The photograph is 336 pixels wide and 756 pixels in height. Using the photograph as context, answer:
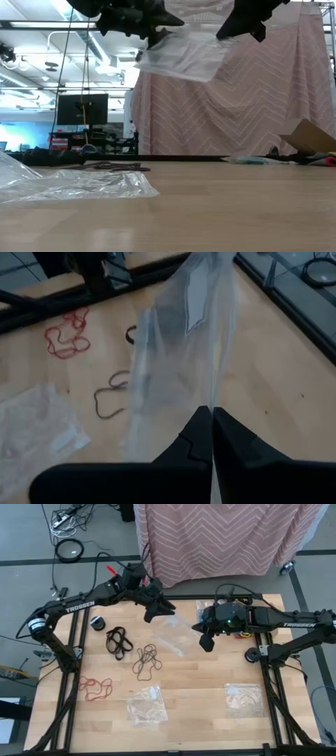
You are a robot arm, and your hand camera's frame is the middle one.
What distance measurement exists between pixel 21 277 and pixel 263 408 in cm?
251.3

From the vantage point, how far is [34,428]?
421 mm

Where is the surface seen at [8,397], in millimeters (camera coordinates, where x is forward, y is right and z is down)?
(472, -314, 38)

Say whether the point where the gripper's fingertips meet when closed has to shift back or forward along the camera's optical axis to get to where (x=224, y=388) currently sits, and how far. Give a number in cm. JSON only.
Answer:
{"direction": "forward", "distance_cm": 29.5}

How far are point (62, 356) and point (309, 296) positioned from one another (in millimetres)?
1646

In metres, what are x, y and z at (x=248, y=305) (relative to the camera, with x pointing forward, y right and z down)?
(0.511, 0.188, -0.170)

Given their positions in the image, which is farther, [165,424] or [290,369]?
[290,369]

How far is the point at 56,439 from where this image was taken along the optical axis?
0.402m

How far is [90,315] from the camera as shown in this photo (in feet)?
1.885

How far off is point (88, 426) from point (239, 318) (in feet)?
1.231

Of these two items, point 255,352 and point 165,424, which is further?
point 255,352

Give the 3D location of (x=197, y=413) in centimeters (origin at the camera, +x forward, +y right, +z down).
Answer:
(9.5, 1.2, 1.5)

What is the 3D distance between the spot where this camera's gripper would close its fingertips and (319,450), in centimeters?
30.6

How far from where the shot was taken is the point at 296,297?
151.1cm

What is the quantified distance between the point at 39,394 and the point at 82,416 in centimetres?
11.1

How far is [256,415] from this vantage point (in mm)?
364

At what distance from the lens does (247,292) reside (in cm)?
53.5

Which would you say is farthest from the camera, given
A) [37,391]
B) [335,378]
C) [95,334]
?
[95,334]

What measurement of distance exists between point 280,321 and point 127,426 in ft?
1.242

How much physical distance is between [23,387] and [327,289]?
6.116 ft

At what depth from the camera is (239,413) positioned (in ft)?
1.215

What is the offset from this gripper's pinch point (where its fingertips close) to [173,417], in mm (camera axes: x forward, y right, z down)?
(247, -11, 43)

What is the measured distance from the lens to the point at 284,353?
0.421m

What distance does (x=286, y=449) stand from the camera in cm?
32.6

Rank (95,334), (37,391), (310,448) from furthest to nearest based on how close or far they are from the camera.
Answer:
(95,334) > (37,391) > (310,448)

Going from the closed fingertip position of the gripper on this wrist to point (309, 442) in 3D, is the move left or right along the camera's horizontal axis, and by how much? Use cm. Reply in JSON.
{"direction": "right", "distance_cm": 19.6}
